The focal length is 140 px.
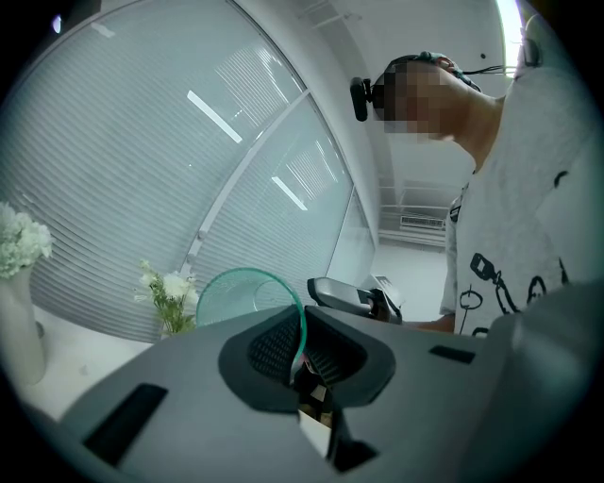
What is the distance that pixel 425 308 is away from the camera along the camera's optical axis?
87.44 inches

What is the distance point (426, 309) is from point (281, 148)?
3.645m

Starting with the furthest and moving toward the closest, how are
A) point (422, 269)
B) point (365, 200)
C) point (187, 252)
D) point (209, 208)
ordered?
point (422, 269), point (365, 200), point (209, 208), point (187, 252)

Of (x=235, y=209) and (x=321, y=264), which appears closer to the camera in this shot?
(x=235, y=209)

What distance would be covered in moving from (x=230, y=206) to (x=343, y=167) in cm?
124.4

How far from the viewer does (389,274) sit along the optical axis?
2.909 meters

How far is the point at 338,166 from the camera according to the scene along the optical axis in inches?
49.57

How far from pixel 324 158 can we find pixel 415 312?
330.2 cm

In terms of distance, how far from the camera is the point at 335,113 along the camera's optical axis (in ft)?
3.618

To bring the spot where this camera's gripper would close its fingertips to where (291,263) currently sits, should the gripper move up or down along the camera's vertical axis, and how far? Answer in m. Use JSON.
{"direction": "down", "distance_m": 0.102}

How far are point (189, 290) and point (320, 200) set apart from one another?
3.265 feet

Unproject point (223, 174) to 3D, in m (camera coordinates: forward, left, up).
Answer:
(0.508, 0.322, 0.268)

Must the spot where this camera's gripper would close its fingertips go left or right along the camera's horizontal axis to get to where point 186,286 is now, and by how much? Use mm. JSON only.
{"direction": "left", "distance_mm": 281}

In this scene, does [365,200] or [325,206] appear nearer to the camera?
[325,206]

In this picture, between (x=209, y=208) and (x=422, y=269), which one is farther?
(x=422, y=269)

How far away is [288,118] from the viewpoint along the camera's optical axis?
71.7 cm

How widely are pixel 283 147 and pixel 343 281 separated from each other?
1.552 metres

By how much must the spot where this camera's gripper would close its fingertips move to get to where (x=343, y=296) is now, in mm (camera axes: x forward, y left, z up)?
(29, -36, -7)

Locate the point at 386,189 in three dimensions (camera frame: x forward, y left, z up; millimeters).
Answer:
(2687, -1809, 1078)

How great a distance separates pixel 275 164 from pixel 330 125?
2.602ft

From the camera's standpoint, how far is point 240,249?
612mm

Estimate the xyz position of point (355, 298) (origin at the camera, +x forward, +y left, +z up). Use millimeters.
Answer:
(146, -59, -66)

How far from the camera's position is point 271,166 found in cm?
69.0

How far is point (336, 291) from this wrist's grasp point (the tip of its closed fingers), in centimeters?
3.9

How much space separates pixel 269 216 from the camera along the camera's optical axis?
72.2 centimetres

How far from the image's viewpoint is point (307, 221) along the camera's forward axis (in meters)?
0.974

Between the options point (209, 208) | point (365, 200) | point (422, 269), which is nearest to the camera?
point (209, 208)
